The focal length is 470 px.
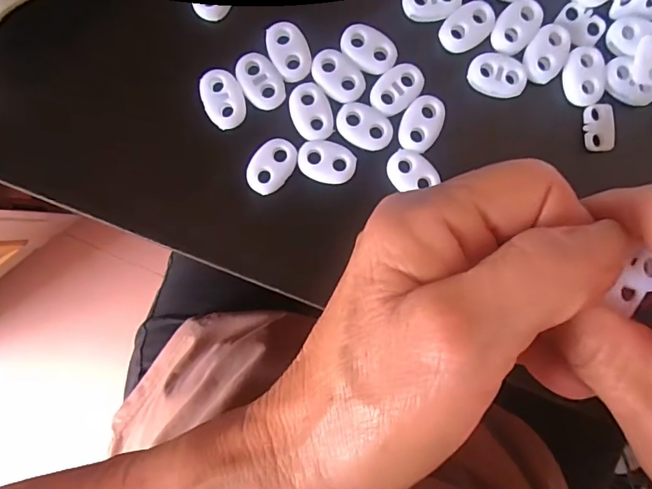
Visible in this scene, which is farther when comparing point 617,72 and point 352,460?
point 617,72

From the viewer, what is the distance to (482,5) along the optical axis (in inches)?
7.20

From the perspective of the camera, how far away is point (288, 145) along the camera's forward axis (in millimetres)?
184

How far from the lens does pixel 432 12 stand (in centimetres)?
18.3

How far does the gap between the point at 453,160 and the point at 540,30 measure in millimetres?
79

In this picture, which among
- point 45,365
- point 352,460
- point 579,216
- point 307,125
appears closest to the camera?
point 352,460

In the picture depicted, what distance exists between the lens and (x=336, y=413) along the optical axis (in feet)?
0.38

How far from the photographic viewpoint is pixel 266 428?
0.430ft

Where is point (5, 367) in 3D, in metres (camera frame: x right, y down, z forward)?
(-0.718, 0.275, 1.061)

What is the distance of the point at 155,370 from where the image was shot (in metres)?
0.37

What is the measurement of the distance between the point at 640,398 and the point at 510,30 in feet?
0.46

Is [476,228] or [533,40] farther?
[533,40]

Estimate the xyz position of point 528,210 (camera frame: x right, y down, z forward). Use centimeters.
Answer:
(5.5, -0.9, 12.8)

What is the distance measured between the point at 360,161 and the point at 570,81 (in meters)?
0.09

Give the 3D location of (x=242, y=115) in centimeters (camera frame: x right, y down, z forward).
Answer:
(-3.3, -5.0, 18.5)

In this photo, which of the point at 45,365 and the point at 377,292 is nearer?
the point at 377,292

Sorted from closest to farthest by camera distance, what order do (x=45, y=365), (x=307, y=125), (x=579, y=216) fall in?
(x=579, y=216)
(x=307, y=125)
(x=45, y=365)

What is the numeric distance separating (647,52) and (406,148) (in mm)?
98

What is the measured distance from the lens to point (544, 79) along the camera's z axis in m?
0.19

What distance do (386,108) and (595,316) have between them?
0.10 meters

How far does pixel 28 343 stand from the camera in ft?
3.54

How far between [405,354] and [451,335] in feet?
0.04

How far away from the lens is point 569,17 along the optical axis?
0.618 ft
